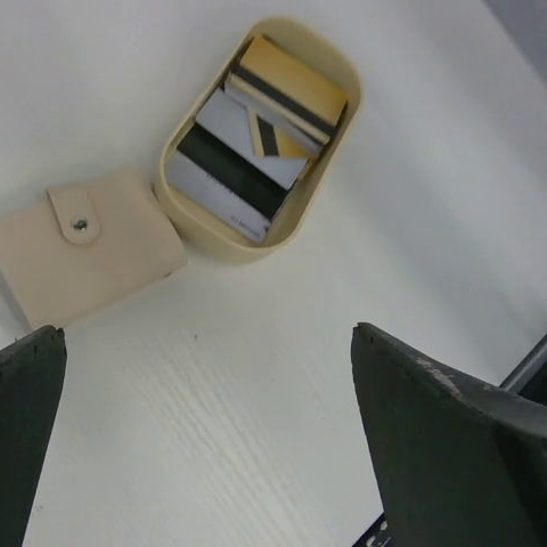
(1) Is the card holder at (x=84, y=245) on the gripper's right or left side?
Solution: Left.
(2) the depth at the card holder at (x=84, y=245)?
Solution: 11.7 inches.
